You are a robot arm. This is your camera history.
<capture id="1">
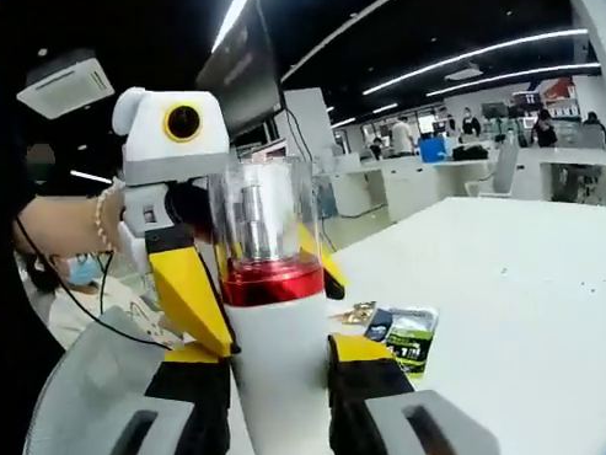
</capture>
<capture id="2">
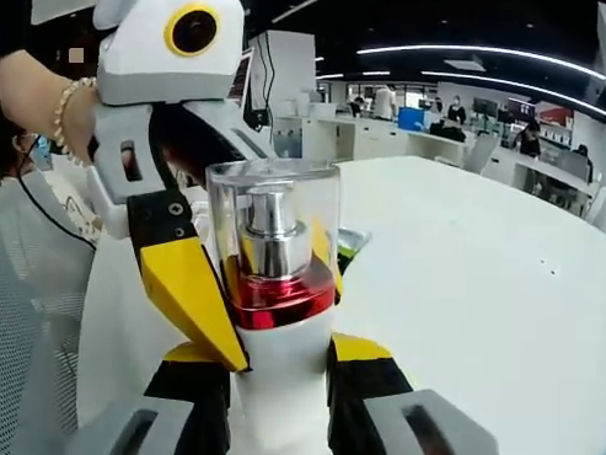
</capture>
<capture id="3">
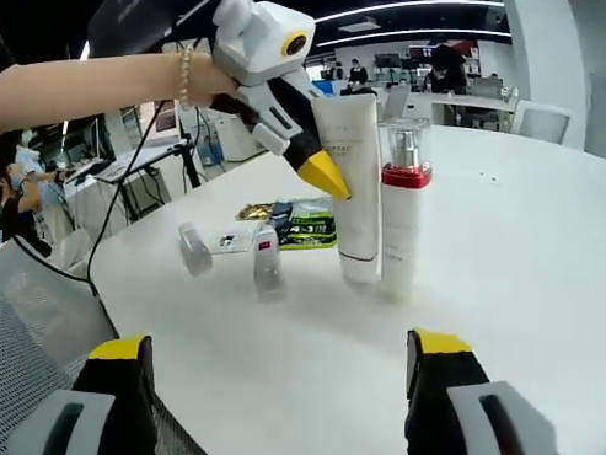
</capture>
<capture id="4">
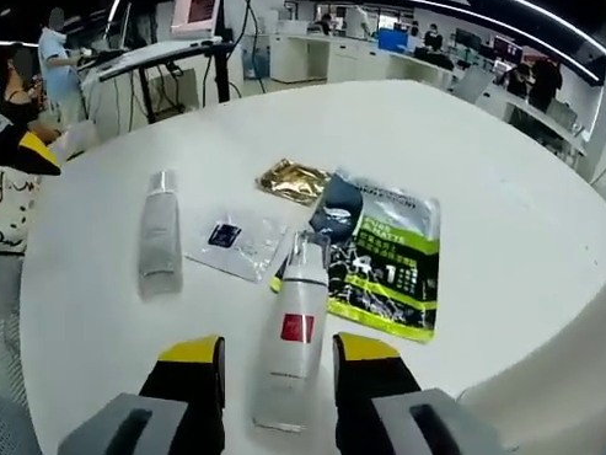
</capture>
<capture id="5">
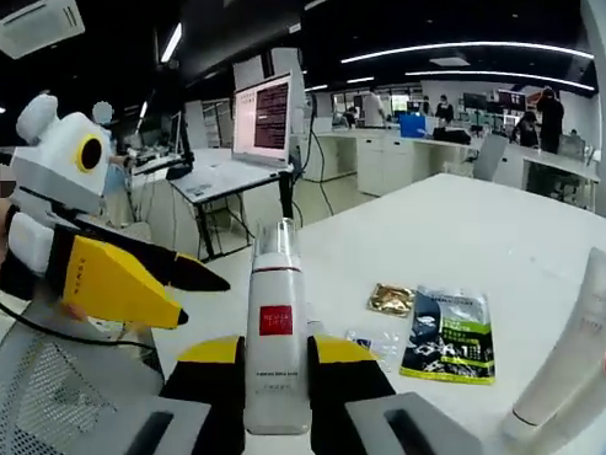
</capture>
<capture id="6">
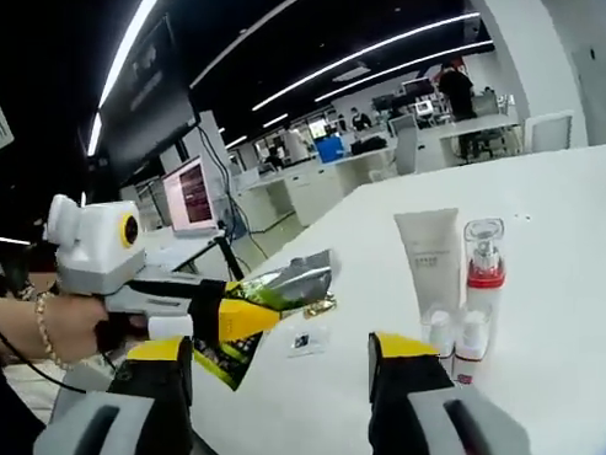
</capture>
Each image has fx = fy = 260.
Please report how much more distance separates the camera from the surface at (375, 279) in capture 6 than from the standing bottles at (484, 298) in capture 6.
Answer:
Around 1 foot, I think.
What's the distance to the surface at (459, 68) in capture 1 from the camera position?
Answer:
I'd estimate 14 feet.
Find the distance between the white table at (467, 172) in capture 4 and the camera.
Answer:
It's about 1 foot away.
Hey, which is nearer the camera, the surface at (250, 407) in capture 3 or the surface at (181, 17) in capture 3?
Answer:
The surface at (250, 407) in capture 3 is nearer.
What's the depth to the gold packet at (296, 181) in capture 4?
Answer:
Maybe 1 foot.
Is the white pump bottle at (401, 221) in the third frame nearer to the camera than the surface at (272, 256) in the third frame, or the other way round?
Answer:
The white pump bottle at (401, 221) in the third frame is closest.
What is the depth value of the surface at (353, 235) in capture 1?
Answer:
Close to 11 feet.
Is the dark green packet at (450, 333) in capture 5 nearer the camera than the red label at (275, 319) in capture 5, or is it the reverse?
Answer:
The red label is closer to the camera.
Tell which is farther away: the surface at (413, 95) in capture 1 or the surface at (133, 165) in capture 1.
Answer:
The surface at (413, 95) in capture 1 is the more distant one.
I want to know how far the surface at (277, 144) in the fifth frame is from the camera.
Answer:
Maybe 2 feet.
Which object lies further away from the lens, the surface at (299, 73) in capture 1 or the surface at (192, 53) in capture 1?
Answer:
It's the surface at (299, 73) in capture 1.
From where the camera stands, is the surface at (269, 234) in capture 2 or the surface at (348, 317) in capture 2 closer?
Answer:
The surface at (269, 234) in capture 2 is in front.
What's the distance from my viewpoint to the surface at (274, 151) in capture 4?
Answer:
Roughly 1 foot from the viewpoint.
